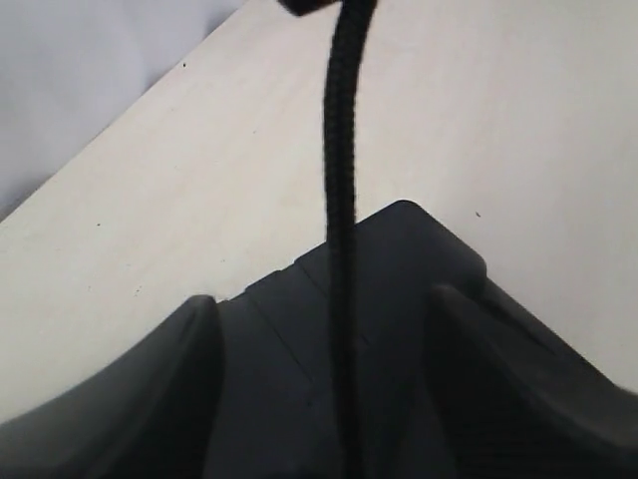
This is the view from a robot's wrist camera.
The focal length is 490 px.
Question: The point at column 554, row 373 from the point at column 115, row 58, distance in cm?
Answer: 59.5 cm

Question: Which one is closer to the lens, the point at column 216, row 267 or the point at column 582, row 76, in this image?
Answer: The point at column 216, row 267

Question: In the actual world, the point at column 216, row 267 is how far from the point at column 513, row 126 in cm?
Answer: 31.6 cm

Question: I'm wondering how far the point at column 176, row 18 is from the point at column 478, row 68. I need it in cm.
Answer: 39.2 cm

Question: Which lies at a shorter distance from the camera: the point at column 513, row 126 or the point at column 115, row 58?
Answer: The point at column 513, row 126

